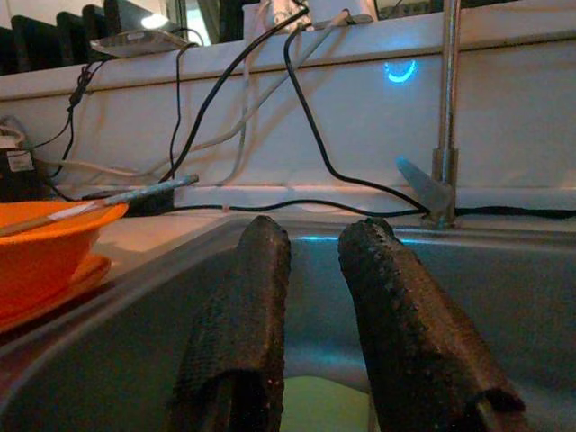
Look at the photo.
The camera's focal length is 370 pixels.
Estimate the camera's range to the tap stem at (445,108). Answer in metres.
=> 0.380 metres
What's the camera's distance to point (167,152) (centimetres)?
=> 55.7 centimetres
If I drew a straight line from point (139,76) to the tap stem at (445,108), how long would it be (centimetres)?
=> 42.7 centimetres
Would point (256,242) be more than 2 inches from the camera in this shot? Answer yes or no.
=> Yes
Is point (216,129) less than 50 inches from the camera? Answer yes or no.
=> Yes
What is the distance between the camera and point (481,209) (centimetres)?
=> 43.8 centimetres
